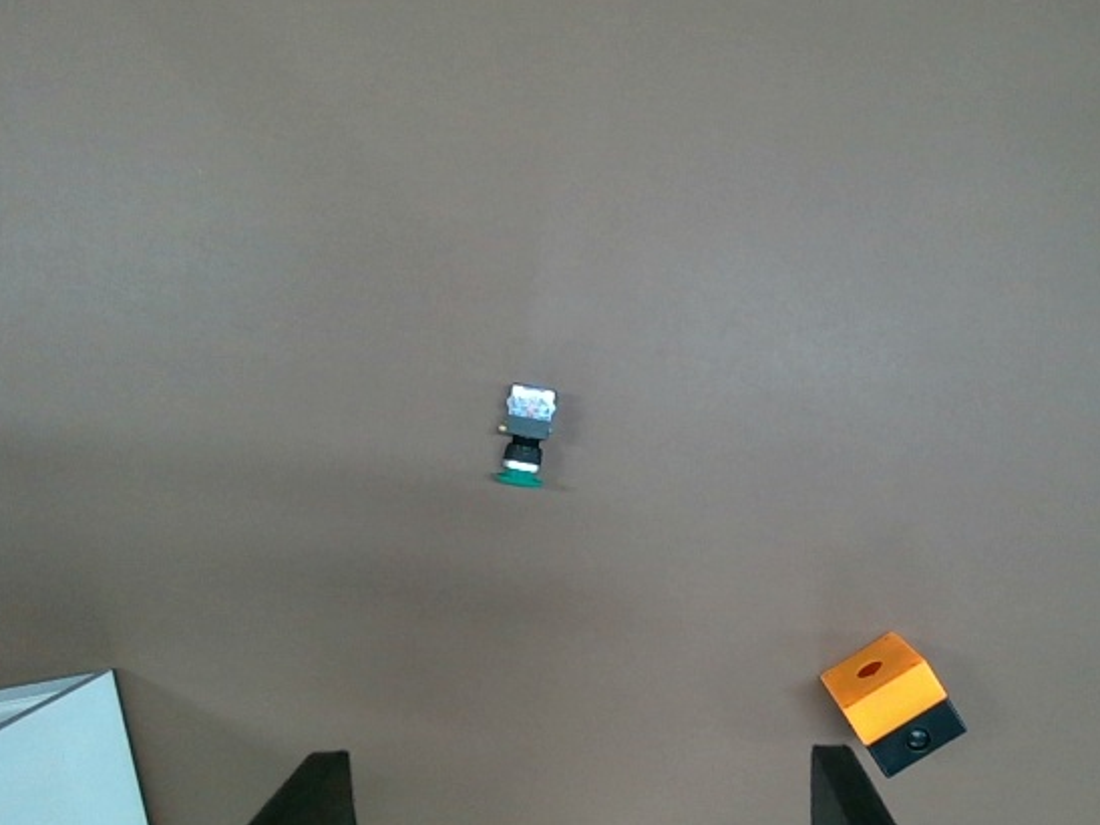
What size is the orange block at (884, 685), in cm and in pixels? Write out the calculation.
True size ≈ 7.1 cm
Edges: (842, 711), (925, 661)
Size in the image = sqrt((925 - 842)^2 + (711 - 661)^2) = 97 px
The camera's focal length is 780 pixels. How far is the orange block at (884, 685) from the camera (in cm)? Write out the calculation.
Depth = focal length * true size / size in the image = 780 * 7.1 / 97 = 57.1 cm
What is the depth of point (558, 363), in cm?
61.6
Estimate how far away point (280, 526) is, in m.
0.63
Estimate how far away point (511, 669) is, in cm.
64.5
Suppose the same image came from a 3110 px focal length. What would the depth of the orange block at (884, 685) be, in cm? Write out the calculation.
Depth = focal length * true size / size in the image = 3110 * 7.1 / 97 = 227.6 cm
